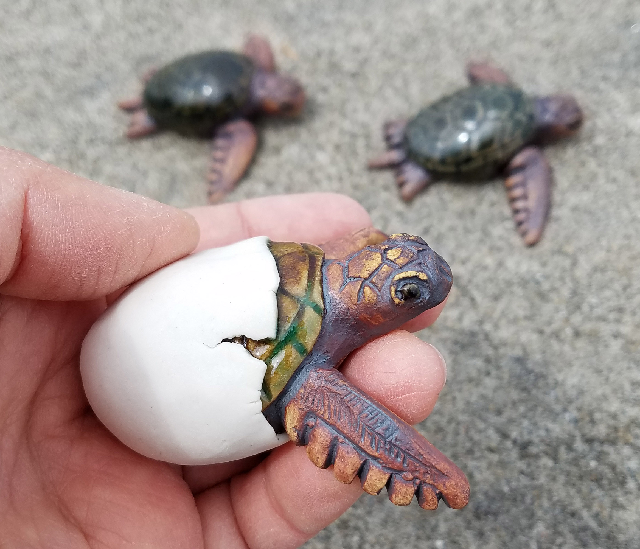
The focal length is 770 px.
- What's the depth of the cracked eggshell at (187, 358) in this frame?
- Approx. 13.9 cm.
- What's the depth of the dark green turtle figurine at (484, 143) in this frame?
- Approx. 22.6 cm.
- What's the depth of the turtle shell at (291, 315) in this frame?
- Approx. 14.2 cm.
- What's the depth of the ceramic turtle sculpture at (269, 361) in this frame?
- Approx. 14.0 cm.
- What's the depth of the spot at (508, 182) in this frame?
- Approx. 23.3 cm.
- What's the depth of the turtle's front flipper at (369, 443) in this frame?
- Approx. 13.6 cm.
